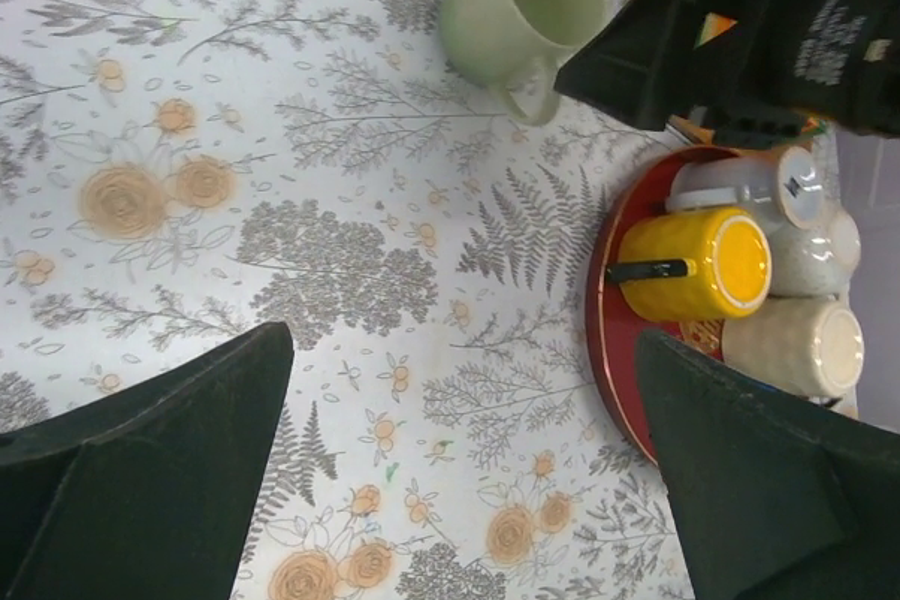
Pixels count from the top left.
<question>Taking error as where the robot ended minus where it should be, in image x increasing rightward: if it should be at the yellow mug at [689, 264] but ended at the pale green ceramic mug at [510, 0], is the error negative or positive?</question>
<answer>negative</answer>
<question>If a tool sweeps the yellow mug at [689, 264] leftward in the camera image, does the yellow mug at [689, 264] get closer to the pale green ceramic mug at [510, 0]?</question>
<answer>yes</answer>
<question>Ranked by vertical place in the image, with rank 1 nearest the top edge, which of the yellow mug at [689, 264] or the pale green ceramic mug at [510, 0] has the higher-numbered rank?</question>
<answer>the yellow mug</answer>
